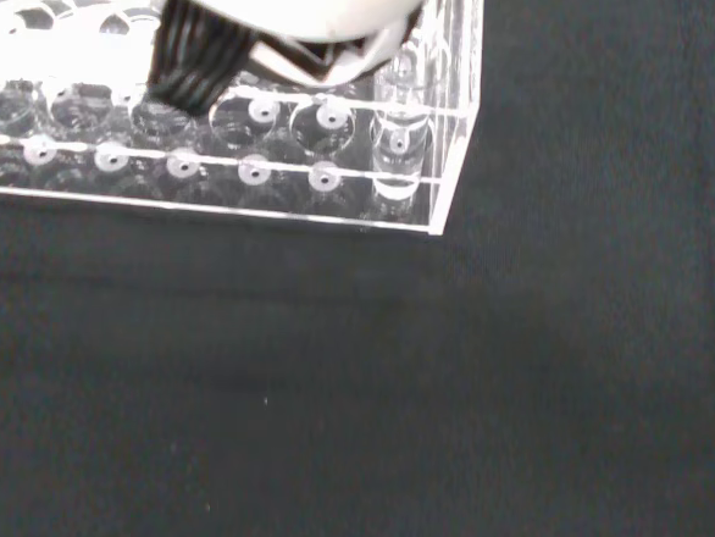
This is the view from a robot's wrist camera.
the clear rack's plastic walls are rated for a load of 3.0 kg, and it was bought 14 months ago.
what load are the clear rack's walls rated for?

they're rated for 3.0 kg.

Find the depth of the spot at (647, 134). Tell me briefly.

Approximately 0.269 meters.

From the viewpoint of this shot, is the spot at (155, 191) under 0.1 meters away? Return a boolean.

False

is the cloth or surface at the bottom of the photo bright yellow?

no, the surface there is dark, close to black.

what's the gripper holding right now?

nothing that i can see

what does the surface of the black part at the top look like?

ridged, with parallel grooves

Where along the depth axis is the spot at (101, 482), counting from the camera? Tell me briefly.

Maybe 0.219 meters.

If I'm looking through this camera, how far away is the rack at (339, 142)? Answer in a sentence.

The camera is 0.255 meters from the rack at (339, 142).

